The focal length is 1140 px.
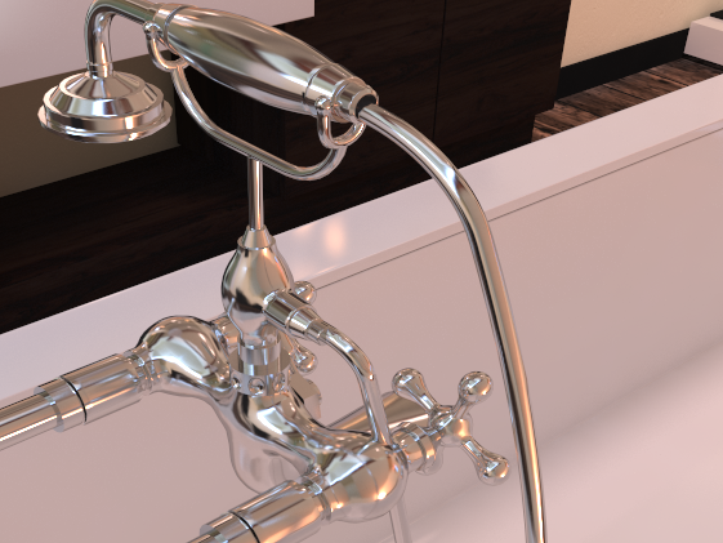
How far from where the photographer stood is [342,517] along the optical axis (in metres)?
0.58

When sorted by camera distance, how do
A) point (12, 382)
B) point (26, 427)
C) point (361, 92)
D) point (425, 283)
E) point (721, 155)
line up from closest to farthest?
point (361, 92) → point (26, 427) → point (12, 382) → point (425, 283) → point (721, 155)

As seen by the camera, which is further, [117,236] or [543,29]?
[543,29]

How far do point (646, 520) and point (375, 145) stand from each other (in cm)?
123

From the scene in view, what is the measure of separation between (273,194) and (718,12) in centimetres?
209

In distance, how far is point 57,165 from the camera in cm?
234

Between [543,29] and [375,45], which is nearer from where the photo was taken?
[375,45]

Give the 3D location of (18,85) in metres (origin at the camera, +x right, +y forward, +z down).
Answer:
(-0.64, 2.21, -0.34)

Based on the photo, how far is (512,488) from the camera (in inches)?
54.9

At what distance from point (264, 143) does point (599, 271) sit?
100 cm

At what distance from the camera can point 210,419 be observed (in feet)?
3.50

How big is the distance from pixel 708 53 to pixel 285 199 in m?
1.96

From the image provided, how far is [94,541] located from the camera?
40.6 inches

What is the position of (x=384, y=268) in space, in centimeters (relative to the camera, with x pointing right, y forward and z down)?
(2, 114, 0)

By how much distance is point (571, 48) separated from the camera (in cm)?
337

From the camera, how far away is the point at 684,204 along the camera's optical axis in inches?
59.4

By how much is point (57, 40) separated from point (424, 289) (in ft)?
2.61

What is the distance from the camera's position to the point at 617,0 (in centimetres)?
343

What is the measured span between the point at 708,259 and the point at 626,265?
0.21 metres

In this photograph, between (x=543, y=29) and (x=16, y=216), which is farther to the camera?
(x=543, y=29)

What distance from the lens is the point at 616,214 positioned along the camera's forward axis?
1.40m

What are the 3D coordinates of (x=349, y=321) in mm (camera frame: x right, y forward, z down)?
(-11, 1143, 50)

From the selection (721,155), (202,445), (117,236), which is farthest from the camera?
(117,236)
